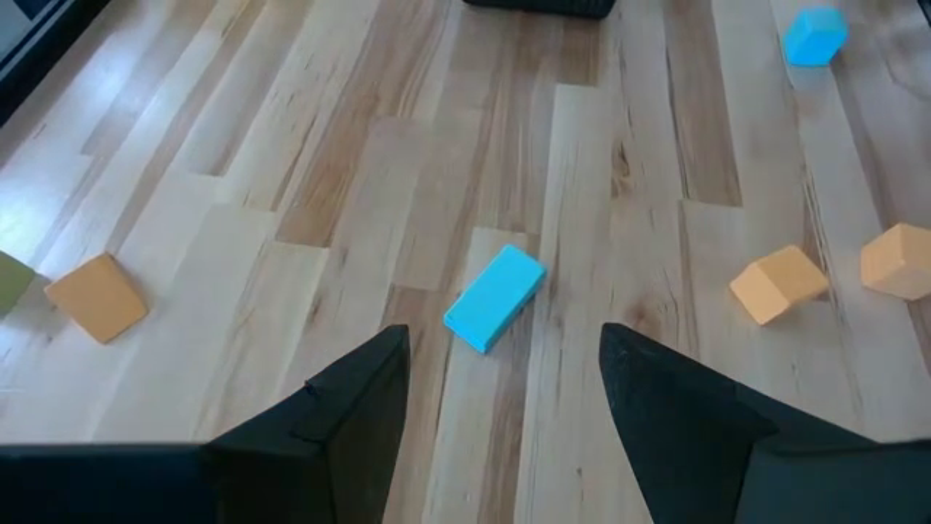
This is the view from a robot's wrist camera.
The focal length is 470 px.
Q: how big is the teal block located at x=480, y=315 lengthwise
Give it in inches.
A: My estimate is 2.4 inches.
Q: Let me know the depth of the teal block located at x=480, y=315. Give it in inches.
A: Around 10.3 inches.
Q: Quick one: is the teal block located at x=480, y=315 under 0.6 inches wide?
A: No.
